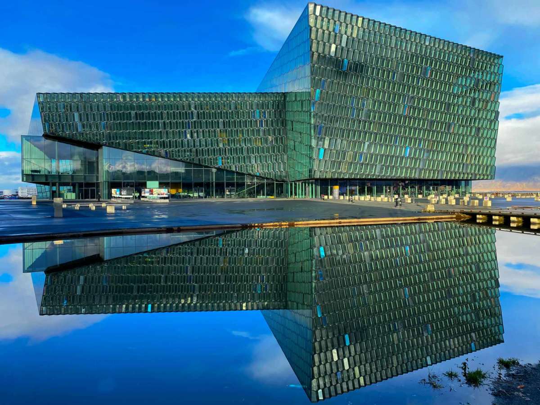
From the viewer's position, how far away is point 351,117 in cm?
7562

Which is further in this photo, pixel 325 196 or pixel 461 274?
pixel 325 196

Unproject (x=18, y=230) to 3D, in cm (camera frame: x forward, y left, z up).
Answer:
(2242, 1346, -151)

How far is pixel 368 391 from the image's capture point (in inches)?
222

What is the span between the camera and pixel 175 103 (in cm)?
7875

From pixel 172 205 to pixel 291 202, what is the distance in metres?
17.7

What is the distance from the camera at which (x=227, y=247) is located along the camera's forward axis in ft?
56.0

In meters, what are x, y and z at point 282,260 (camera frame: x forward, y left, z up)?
(14.05, -0.43, -1.96)

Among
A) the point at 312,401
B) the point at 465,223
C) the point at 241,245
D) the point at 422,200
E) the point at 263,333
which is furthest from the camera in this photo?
the point at 422,200

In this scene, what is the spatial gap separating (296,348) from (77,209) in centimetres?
4508

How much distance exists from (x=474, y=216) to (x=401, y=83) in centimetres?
5243

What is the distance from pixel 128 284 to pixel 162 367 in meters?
5.40

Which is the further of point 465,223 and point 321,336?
point 465,223

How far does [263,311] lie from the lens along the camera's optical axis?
9.04 metres

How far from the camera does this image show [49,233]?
20688mm

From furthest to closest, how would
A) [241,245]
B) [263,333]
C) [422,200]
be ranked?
[422,200] → [241,245] → [263,333]

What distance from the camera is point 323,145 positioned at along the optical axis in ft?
241

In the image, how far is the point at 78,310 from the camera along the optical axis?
8.91 m

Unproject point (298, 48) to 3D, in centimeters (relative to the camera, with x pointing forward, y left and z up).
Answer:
(7562, -508, 2784)

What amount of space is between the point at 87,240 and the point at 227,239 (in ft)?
21.0

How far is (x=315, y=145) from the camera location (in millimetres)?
72562

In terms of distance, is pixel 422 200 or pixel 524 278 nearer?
pixel 524 278

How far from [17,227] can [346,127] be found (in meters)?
60.1
